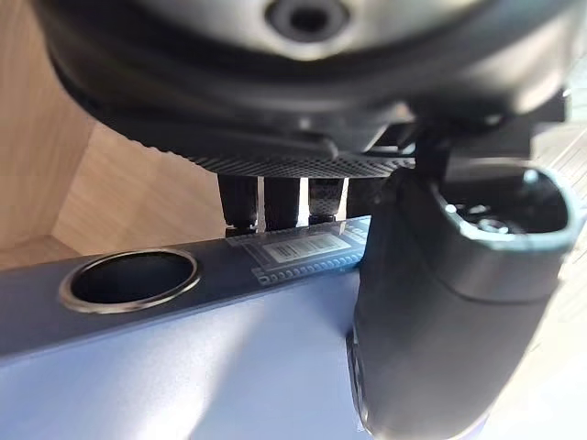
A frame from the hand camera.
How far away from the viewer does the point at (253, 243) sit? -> ~10 cm
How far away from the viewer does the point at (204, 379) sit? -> ~7 cm
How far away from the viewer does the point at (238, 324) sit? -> ~7 cm
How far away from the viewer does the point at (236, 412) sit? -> ~8 cm
